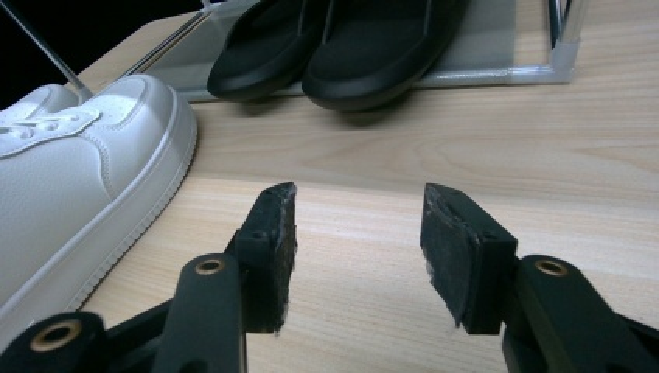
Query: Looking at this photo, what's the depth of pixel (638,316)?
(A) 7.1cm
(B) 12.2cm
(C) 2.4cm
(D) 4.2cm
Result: (B) 12.2cm
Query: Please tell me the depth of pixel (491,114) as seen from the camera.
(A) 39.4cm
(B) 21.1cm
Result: (B) 21.1cm
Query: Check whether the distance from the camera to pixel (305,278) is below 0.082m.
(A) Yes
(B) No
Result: (B) No
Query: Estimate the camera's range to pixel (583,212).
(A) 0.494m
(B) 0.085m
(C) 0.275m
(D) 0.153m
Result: (D) 0.153m
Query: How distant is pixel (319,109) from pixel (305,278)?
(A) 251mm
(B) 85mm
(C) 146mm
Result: (C) 146mm
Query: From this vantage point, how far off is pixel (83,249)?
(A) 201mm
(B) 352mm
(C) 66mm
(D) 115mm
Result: (A) 201mm
